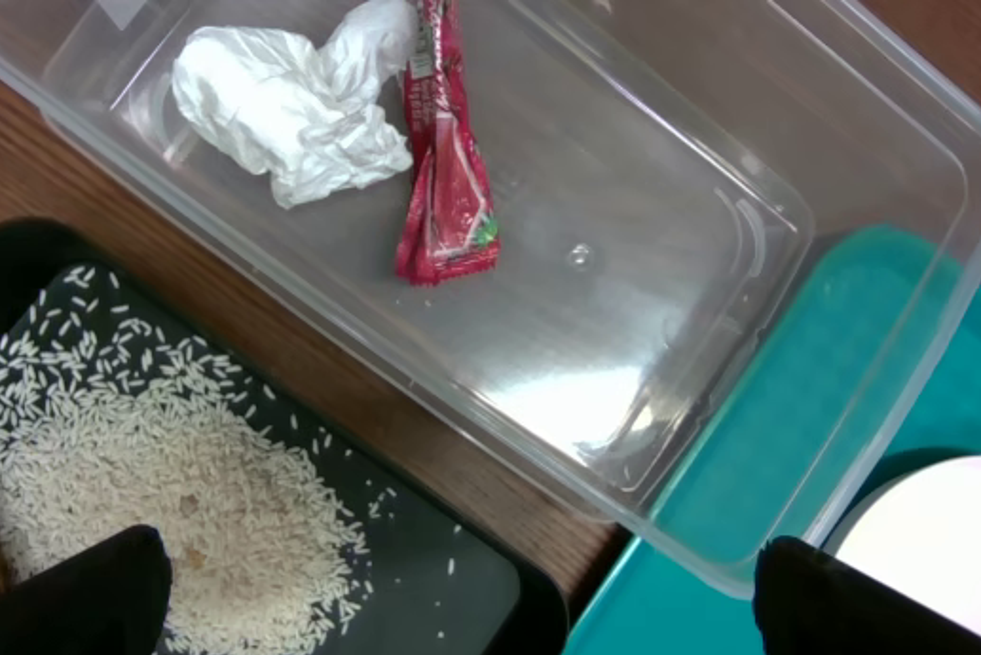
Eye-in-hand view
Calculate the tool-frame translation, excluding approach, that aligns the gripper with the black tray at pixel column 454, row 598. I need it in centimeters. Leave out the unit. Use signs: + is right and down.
[-0.5, 15.2]
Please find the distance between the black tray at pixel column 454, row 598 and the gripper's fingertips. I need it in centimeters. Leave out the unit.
19.9
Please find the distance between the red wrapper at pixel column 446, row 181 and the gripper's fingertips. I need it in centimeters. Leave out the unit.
17.7
